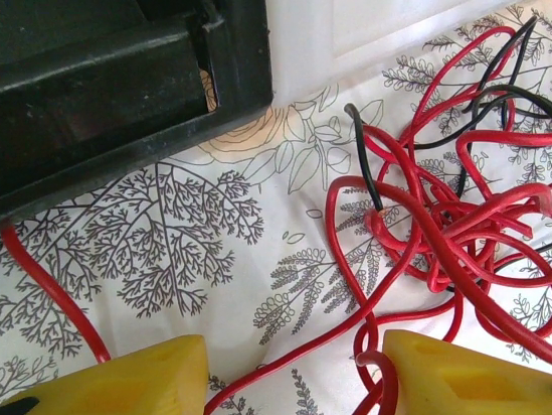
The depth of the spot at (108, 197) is 10.9 cm.
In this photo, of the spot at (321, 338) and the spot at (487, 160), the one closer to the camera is the spot at (321, 338).
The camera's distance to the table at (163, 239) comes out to 11.2 cm.
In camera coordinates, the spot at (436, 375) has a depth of 6.8 cm.
